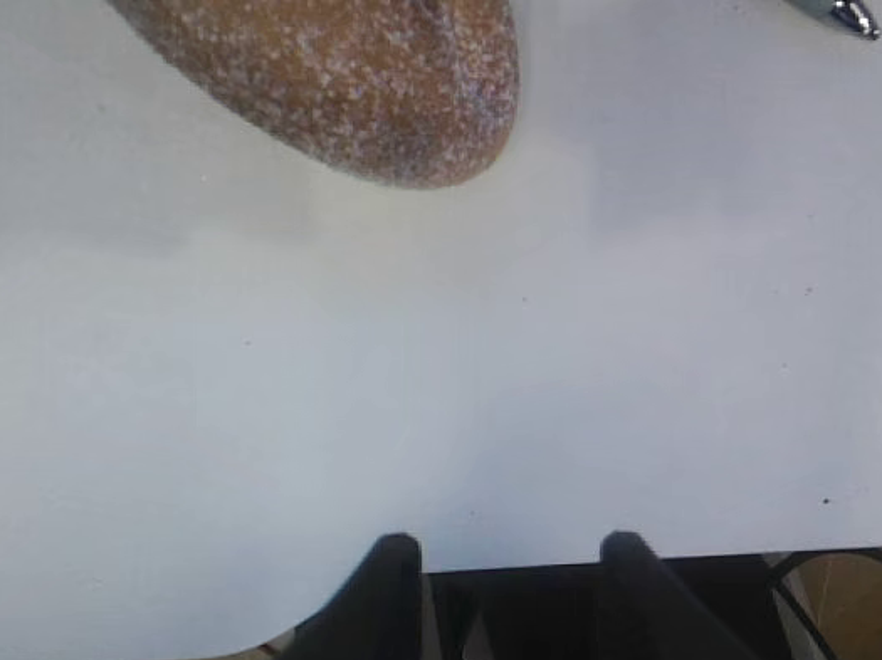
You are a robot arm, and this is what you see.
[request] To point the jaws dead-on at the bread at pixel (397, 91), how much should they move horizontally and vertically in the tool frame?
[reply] 21 millimetres left / 67 millimetres up
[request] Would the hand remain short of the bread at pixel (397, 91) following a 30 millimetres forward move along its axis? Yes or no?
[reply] yes
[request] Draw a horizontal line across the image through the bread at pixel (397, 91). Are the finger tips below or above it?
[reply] below
